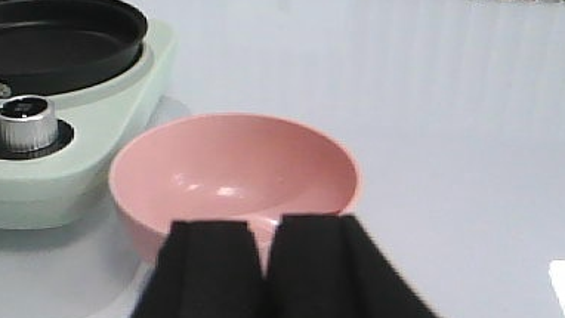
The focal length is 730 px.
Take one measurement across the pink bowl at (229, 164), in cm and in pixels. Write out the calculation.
True size ≈ 12.9 cm
Opposite edges: (111, 191), (360, 181)
Size in pixels = √((360 − 111)² + (191 − 181)²) = 249 px
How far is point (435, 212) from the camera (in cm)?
46.1
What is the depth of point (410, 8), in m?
0.832
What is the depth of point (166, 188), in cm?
41.7
